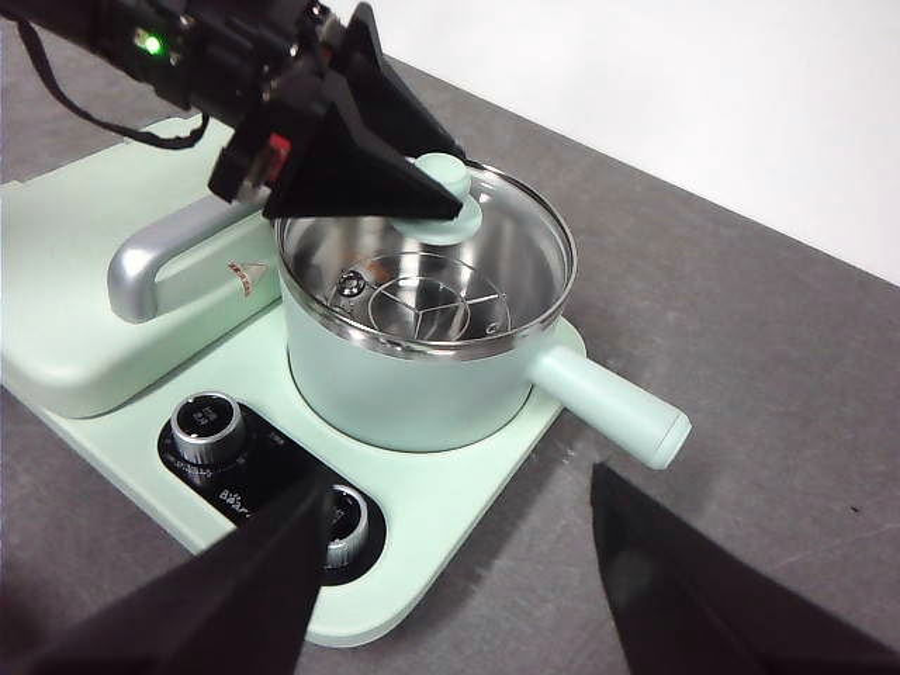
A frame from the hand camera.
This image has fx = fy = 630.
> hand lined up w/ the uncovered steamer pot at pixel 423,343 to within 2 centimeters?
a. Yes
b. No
b
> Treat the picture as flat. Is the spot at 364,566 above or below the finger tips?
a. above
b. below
b
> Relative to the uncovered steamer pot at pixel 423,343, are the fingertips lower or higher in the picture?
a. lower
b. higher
a
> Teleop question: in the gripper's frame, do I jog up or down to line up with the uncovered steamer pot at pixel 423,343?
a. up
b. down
b
